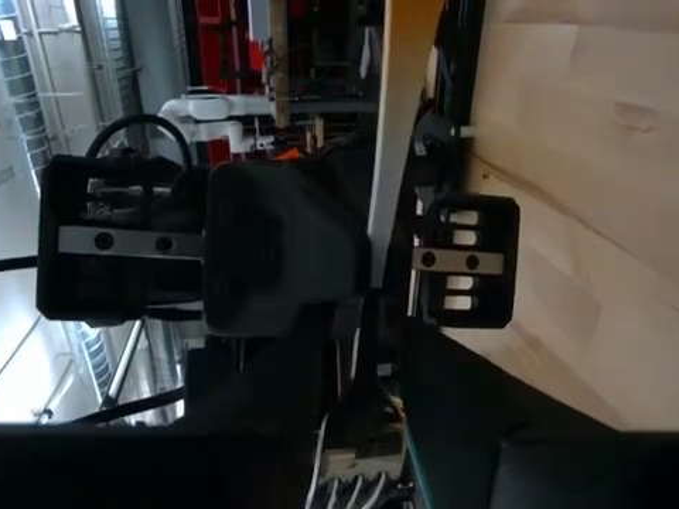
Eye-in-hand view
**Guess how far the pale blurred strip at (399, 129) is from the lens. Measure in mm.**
Maybe 97 millimetres.

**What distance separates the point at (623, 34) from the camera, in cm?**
The depth is 30.9 centimetres.

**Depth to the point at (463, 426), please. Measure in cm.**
The camera is 6.9 centimetres from the point at (463, 426).

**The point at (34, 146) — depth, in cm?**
Approximately 355.2 centimetres.

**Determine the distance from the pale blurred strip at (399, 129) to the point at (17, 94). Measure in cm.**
Somewhere around 425.2 centimetres.

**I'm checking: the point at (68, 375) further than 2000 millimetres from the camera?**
yes

